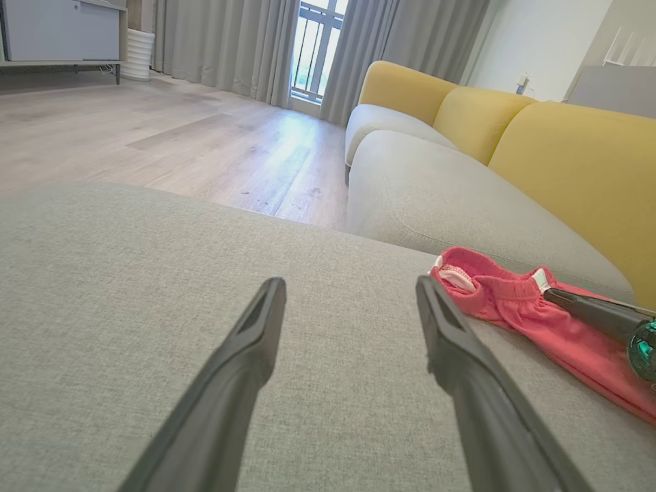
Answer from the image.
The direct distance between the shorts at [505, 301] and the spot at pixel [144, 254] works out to 12.2 inches.
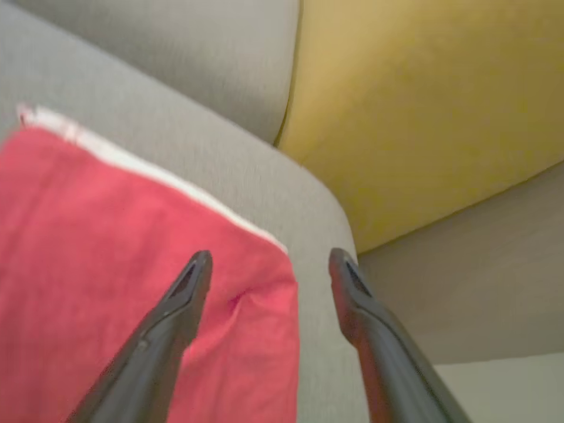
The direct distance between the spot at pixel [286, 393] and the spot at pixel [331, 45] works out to 20.3 inches.
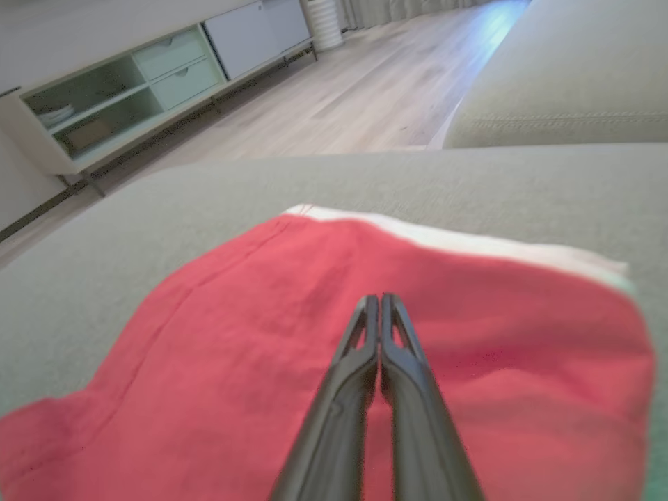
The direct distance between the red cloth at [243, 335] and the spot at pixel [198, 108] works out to 96.0 inches.
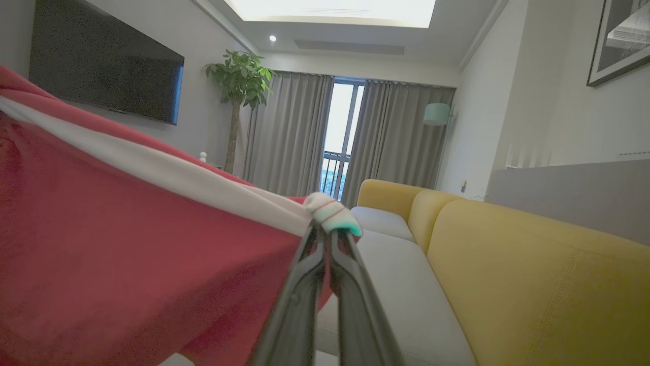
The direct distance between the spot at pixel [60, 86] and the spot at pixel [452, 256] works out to 102.0 inches.
